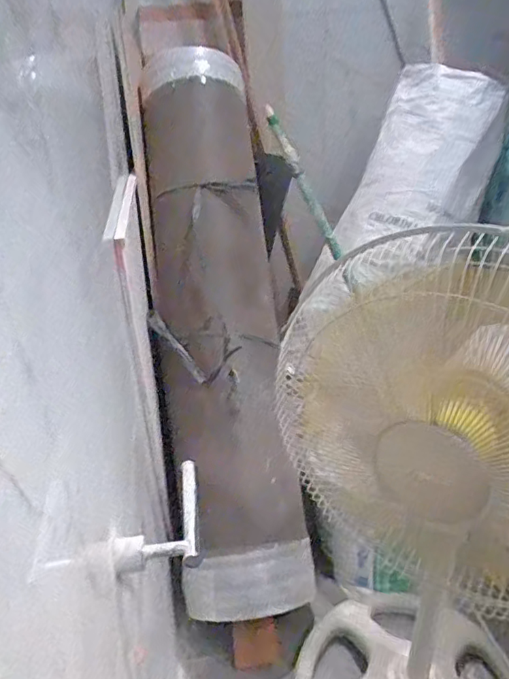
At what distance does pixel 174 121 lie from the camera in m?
1.41

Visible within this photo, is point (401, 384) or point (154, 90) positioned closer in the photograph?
point (401, 384)

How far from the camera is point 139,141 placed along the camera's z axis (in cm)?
126.8

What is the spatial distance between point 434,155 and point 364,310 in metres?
0.96

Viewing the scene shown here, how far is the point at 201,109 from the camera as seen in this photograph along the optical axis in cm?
130.7

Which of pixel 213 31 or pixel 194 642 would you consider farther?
pixel 213 31

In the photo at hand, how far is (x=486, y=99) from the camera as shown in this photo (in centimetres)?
131.6

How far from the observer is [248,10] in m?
1.26

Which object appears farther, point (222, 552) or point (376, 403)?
point (222, 552)

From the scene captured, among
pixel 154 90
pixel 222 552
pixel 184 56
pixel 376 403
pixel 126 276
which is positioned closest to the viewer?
pixel 376 403

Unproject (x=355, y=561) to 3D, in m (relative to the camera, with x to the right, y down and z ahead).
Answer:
(0.223, 0.490, 1.189)

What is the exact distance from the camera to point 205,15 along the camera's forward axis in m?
1.27

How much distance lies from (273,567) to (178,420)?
13.36 inches

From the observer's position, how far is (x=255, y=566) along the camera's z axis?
100.7cm

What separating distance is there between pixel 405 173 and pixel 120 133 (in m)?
0.69

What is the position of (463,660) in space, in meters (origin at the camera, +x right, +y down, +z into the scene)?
(0.404, 0.622, 1.043)

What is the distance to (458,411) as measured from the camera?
544 mm

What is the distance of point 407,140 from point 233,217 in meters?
0.46

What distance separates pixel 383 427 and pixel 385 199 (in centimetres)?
87.7

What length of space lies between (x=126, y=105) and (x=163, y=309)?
48.5cm

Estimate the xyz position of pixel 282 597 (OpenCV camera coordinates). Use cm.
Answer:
(5.3, 48.5, 101.2)

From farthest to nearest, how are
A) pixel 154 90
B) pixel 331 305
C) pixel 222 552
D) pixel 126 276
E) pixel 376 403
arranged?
pixel 154 90 → pixel 222 552 → pixel 126 276 → pixel 376 403 → pixel 331 305

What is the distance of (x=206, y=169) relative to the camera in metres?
1.48
